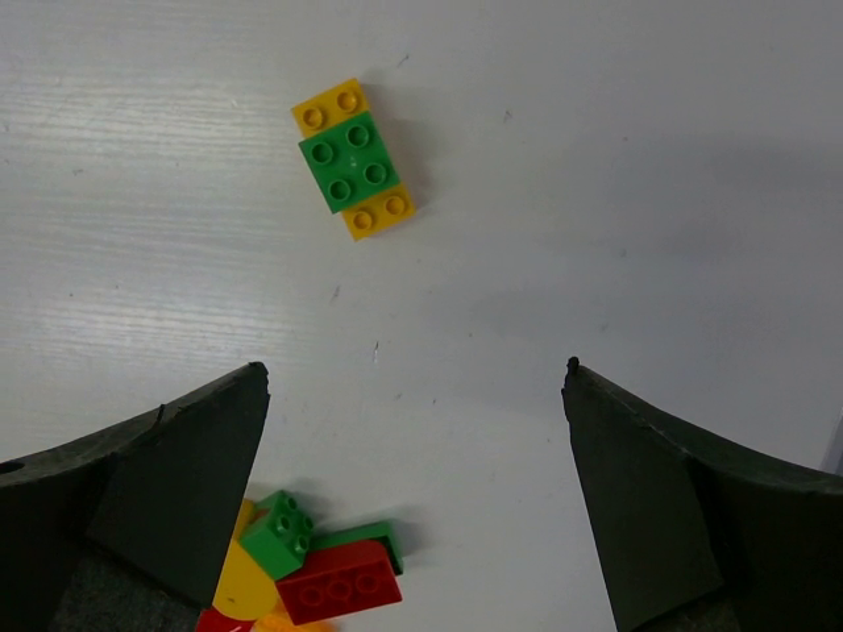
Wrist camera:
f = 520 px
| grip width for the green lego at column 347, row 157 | 1.2 inches |
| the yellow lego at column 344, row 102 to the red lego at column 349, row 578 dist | 9.6 inches |
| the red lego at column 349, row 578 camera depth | 11.1 inches |
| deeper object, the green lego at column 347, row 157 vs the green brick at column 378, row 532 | the green brick |
